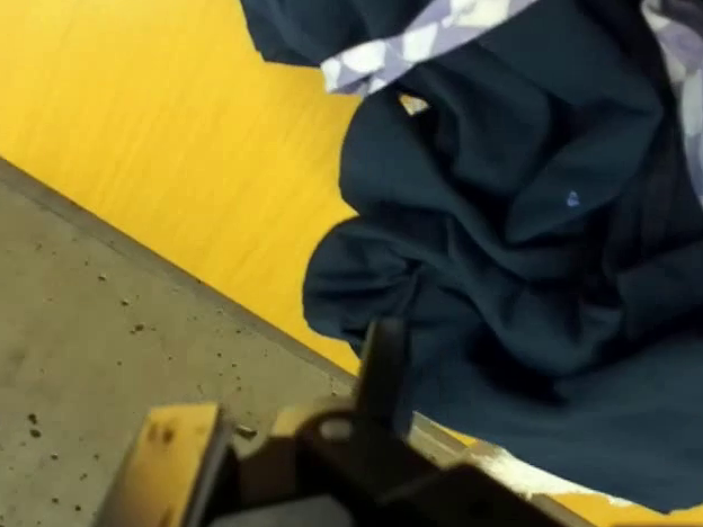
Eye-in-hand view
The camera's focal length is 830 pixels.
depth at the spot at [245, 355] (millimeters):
444
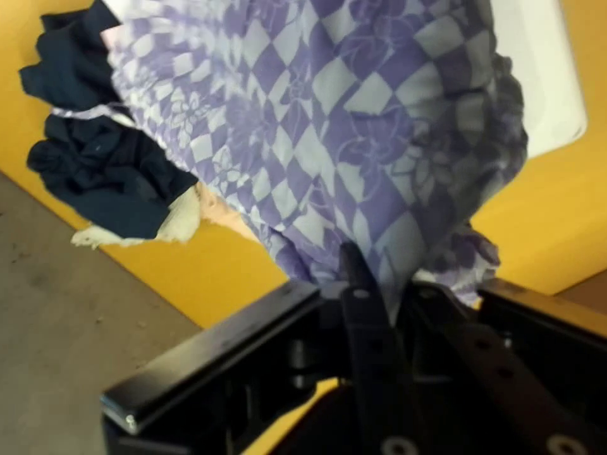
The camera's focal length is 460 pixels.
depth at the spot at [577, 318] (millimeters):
113
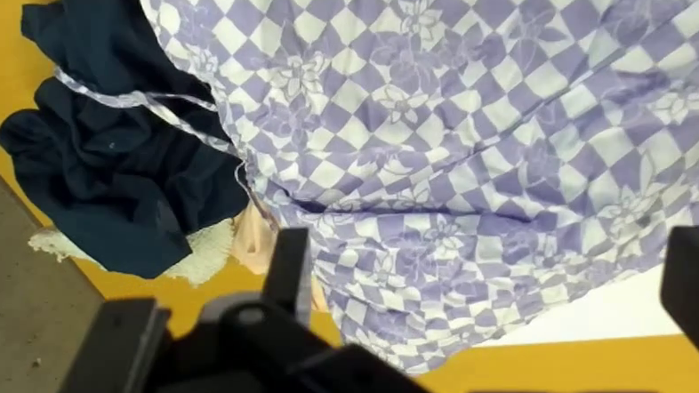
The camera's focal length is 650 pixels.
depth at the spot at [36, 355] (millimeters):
674
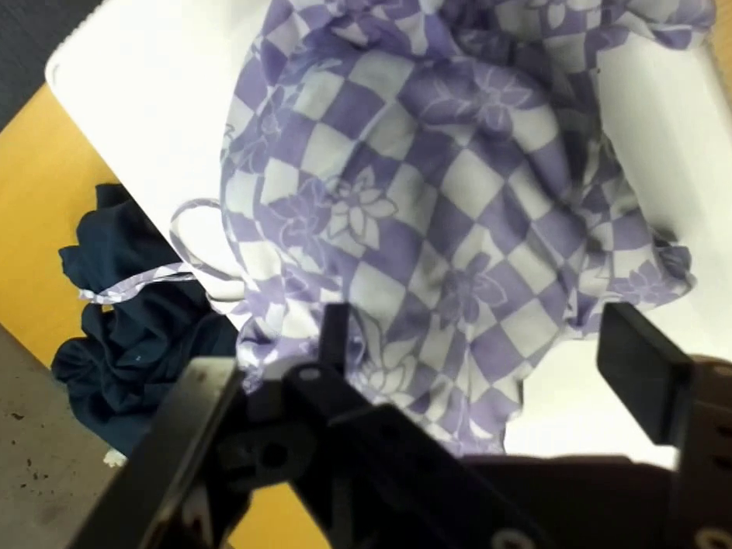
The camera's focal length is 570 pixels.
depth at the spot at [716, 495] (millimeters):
76
